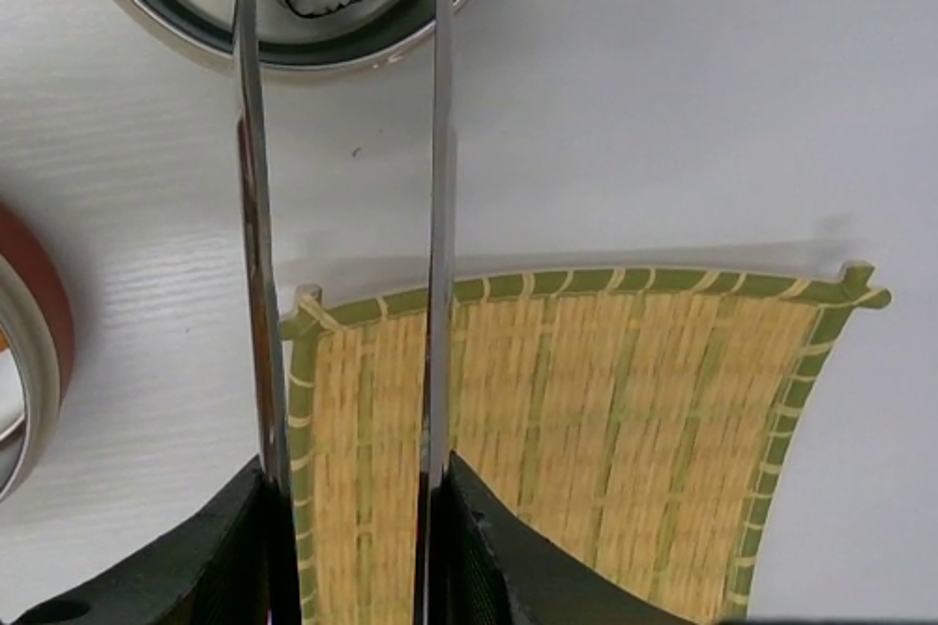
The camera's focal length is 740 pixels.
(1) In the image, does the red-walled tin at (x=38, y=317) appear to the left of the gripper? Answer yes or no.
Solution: Yes
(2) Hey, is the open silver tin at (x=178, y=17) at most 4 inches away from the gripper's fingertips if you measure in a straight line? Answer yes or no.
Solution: No
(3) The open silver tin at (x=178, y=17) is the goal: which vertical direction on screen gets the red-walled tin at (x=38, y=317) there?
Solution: Up
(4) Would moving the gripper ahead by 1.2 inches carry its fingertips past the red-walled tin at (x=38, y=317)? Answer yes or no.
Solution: No
